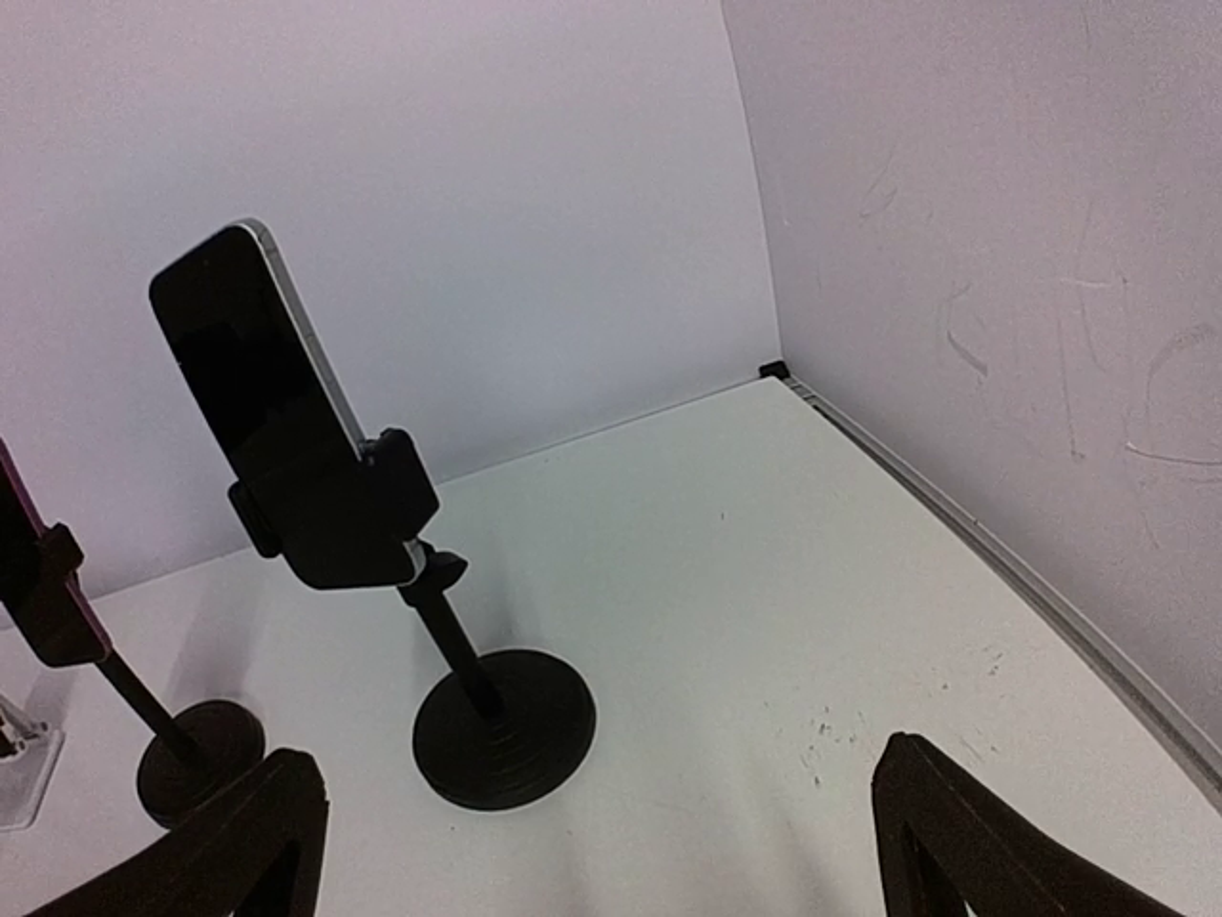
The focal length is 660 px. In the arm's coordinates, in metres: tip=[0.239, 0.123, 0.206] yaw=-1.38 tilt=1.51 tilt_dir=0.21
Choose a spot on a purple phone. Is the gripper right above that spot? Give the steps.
Purple phone: at (44, 600)
Going straight down, the gripper lands: below the image
Offset right in the image ≈ -0.326 m
Offset up in the image ≈ 0.144 m
Image right, in the arm's axes = (cos(yaw), sin(yaw)) = (cos(-1.38), sin(-1.38)) = (0.190, -0.982)
Image up, in the arm's axes = (-sin(yaw), cos(yaw)) = (0.982, 0.190)
Move = offset right · image right + offset up · image up = -0.326 · (0.190, -0.982) + 0.144 · (0.982, 0.190) = (0.079, 0.347) m
Goal = tip + move = (0.239, 0.123) + (0.079, 0.347) = (0.318, 0.470) m
Distance to move = √(0.079² + 0.347²) = 0.356 m
Lined up (within 0.02 m)? 0.356 ≥ 0.02, so no
